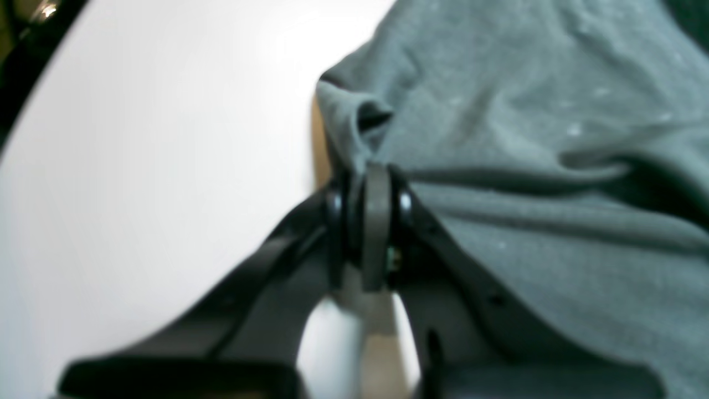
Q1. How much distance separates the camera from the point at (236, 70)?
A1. Maybe 0.13 m.

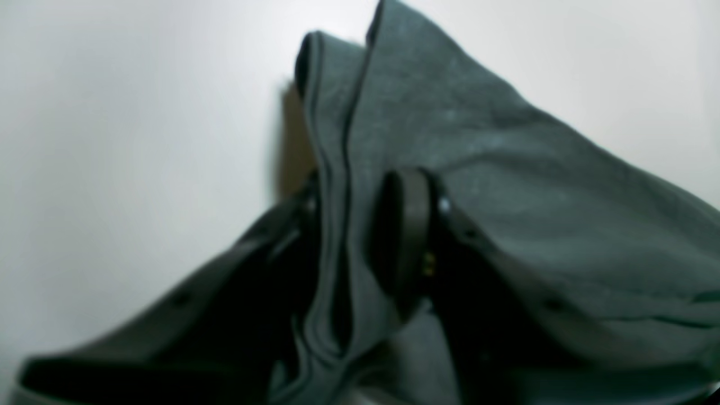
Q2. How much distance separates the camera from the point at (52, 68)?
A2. Maybe 0.09 m.

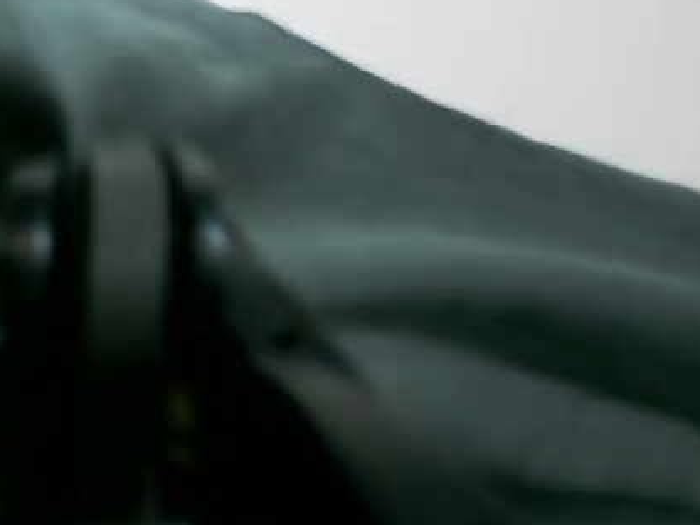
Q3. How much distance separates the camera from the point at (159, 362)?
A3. Maybe 0.10 m.

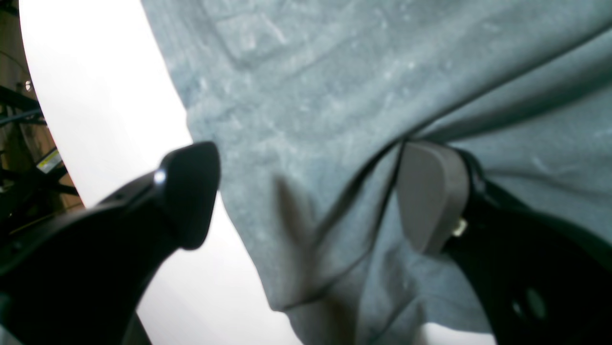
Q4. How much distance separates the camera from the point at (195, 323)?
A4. Maybe 0.23 m.

